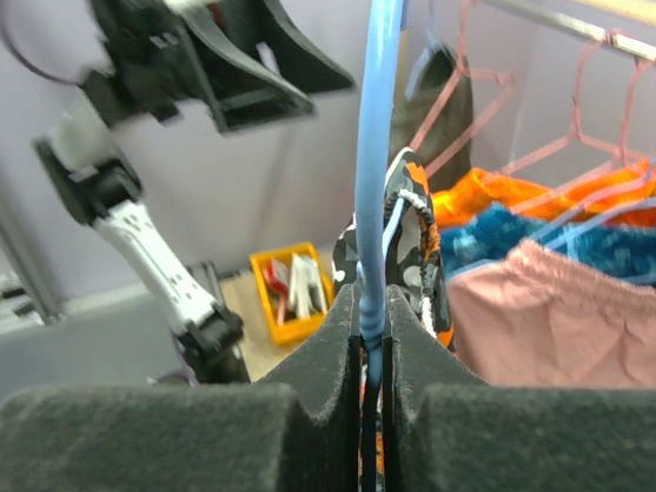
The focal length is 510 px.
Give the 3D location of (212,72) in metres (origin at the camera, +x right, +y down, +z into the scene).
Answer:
(-0.088, -0.134, 0.402)

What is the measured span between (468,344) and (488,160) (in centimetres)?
79.7

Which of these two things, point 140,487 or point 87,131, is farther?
point 87,131

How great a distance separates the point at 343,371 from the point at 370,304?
3.0 cm

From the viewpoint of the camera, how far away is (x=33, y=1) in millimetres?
726

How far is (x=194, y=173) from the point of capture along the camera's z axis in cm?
97.4

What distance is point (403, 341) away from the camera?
9.7 centimetres

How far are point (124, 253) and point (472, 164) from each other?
2.608 feet

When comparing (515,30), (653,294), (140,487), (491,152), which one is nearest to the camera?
(140,487)

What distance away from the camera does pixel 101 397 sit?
36 mm

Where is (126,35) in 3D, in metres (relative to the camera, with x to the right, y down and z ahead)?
(-0.171, -0.181, 0.452)

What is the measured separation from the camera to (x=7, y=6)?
0.721 metres

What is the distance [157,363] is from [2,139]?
1.377ft

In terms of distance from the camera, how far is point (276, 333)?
0.879 metres

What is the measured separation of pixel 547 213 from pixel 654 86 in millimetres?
485

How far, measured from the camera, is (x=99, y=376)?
0.880m

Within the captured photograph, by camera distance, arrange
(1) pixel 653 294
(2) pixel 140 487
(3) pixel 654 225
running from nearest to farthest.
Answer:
(2) pixel 140 487, (1) pixel 653 294, (3) pixel 654 225

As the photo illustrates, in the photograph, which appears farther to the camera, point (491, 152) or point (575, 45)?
point (491, 152)

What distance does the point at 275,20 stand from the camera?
437 mm

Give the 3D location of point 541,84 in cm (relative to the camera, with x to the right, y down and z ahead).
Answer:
(46.1, -35.0, 105.8)

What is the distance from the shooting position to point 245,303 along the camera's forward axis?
1.000m

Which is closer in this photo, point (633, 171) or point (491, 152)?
point (633, 171)

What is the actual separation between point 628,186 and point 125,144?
773 millimetres
